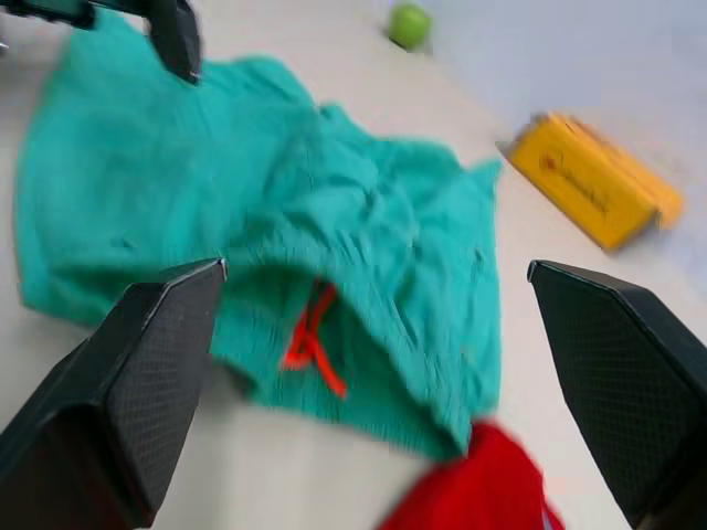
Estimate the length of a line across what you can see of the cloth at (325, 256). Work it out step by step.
Real size ≈ 31.2 cm
Endpoints: (30, 132), (498, 329)
Size in the image = √((498 − 30)² + (329 − 132)²) = 508 px
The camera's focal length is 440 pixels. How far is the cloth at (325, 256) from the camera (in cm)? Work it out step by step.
Depth = focal length × real size / size in the image = 440 × 31.2 / 508 = 27.0 cm
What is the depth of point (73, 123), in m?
0.260
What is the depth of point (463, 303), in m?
0.294
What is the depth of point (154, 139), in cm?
27.7
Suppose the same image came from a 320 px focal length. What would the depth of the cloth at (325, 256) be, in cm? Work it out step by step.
Depth = focal length × real size / size in the image = 320 × 31.2 / 508 = 19.7 cm
